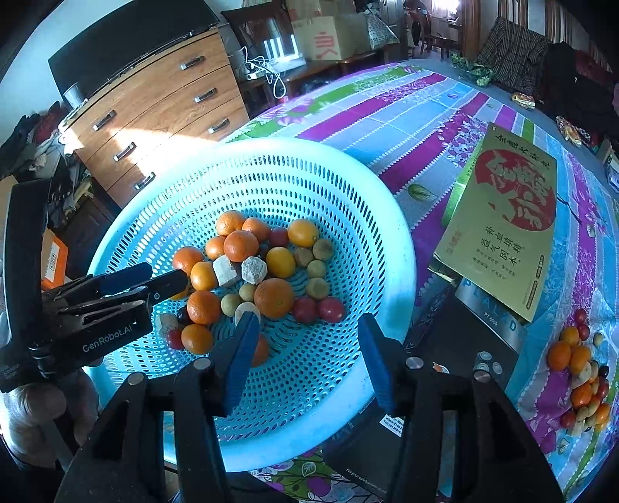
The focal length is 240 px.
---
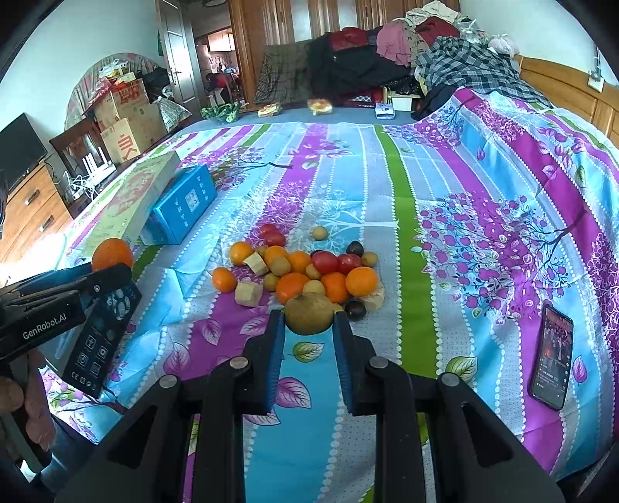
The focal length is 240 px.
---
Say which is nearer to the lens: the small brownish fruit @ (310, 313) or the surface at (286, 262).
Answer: the small brownish fruit @ (310, 313)
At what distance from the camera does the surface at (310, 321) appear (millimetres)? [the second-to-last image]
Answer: 233 millimetres
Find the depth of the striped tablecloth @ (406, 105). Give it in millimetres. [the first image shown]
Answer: 478 millimetres
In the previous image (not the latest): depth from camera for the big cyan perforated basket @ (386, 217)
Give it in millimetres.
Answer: 182 millimetres
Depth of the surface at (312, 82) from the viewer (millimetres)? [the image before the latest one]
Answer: 1047 millimetres
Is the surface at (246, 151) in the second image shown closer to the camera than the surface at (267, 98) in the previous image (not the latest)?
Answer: yep
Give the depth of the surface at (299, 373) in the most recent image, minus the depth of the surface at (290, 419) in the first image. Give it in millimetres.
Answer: 100 millimetres
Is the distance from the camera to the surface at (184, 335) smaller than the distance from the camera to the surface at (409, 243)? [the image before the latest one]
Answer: nope
